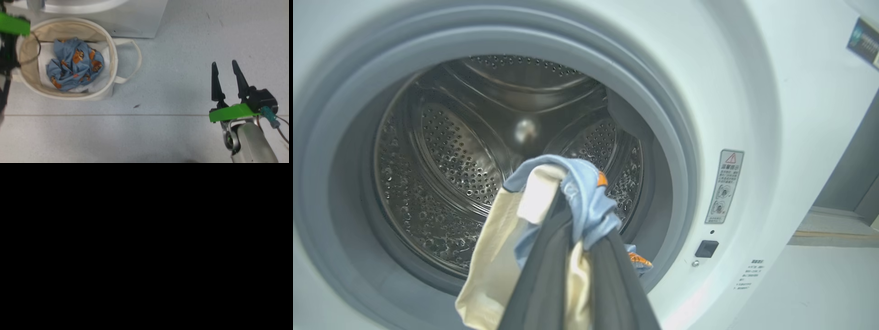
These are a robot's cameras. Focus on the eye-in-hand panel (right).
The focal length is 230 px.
est. distance point (702, 105) to the washing machine at (751, 92): 3.7 cm
d(point (778, 211), point (755, 154)): 7.5 cm
the washing machine at (751, 92) camera distance: 16.7 cm
direct distance point (720, 243)–point (681, 256): 4.6 cm
far object point (702, 105) vs point (684, 292): point (684, 292)
point (778, 211) z-depth: 21.9 cm
direct distance point (667, 284)–point (684, 292): 2.8 cm
